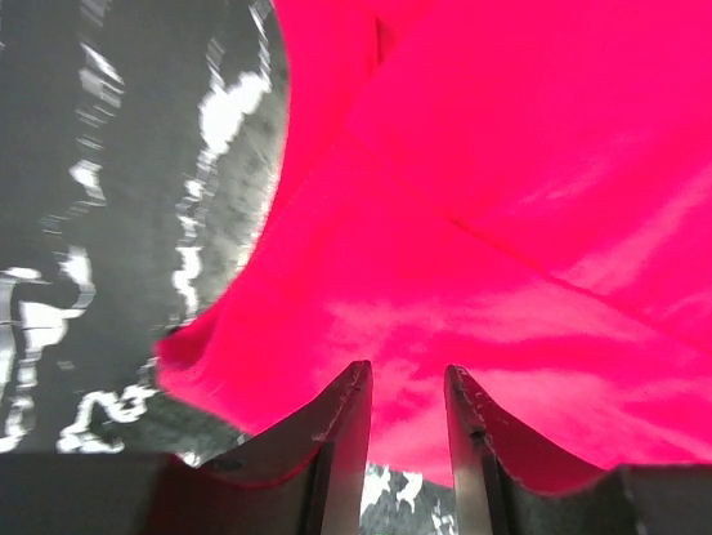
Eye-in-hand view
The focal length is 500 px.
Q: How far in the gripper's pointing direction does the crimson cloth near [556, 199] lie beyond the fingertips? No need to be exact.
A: The forward offset of the crimson cloth near [556, 199] from the gripper's fingertips along the gripper's pointing direction is 5 cm.
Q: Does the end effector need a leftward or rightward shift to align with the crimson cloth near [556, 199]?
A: Horizontally, the crimson cloth near [556, 199] is offset from the gripper to the right.
